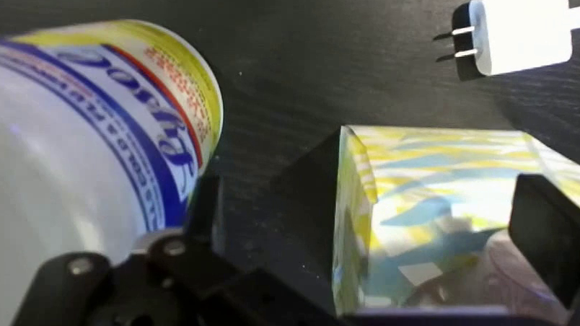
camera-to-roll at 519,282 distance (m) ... 0.17
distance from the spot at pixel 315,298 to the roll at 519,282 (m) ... 0.20
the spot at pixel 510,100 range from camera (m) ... 0.32
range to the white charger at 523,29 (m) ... 0.28
